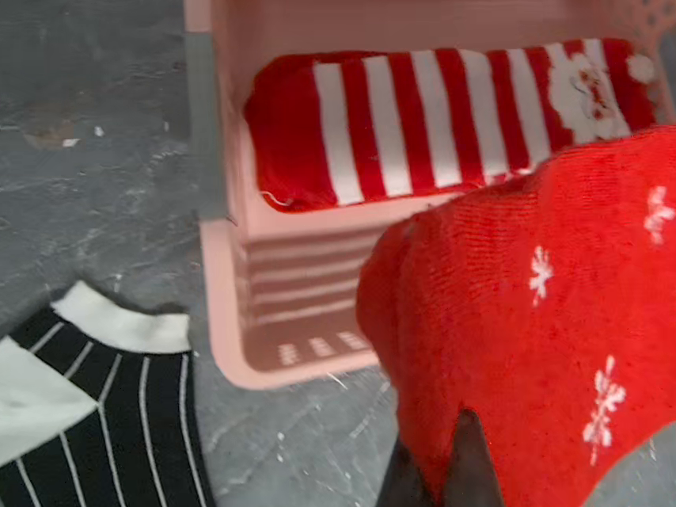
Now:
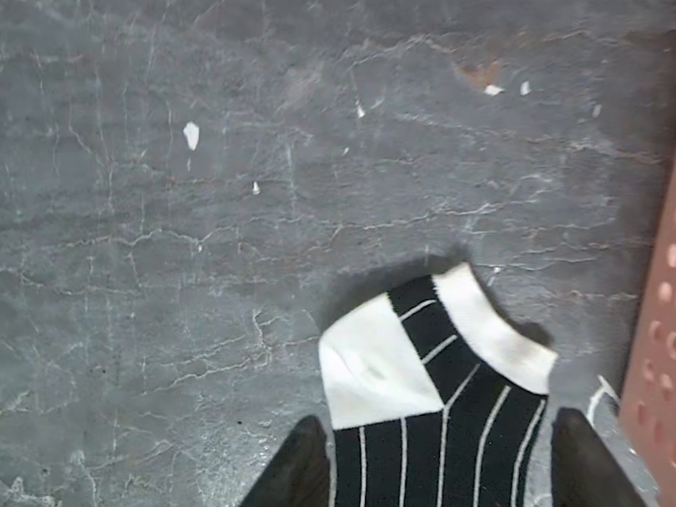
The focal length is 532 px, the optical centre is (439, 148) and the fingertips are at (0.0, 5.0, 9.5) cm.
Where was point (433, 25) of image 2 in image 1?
out of view
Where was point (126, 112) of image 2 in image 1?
out of view
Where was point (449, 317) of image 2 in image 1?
[79, 330]
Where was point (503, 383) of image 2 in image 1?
[142, 358]
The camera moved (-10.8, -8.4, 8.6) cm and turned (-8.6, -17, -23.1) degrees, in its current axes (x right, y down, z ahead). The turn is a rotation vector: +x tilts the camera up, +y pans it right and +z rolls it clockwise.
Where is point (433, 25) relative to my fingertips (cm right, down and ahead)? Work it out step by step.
Same point in image 1: out of view, so can't triangulate
Estimated depth ≈ 23.4 cm
Right of the camera ≈ -0.3 cm
Down from the camera ≈ -5.1 cm
From the fingertips = (right, down, depth) - fingertips = (-0.3, -5.1, 23.4) - (0.0, 5.0, 9.5) = (-0.3, -10.1, 13.9) cm
Would the fingertips close on that exact spot? no
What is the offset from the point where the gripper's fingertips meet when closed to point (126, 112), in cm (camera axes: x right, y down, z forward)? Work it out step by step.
Same point in image 1: out of view, so can't triangulate
Estimated depth ≈ 22.6 cm
Right of the camera = (x - centre x) × depth / focal length = (126 - 439) × 22.6 / 532 = -13.3 cm
Down from the camera = (y - centre y) × depth / focal length = (112 - 148) × 22.6 / 532 = -1.5 cm
From the fingertips = (right, down, depth) - fingertips = (-13.3, -1.5, 22.6) - (0.0, 5.0, 9.5) = (-13.3, -6.5, 13.1) cm
Would the fingertips close on that exact spot? no
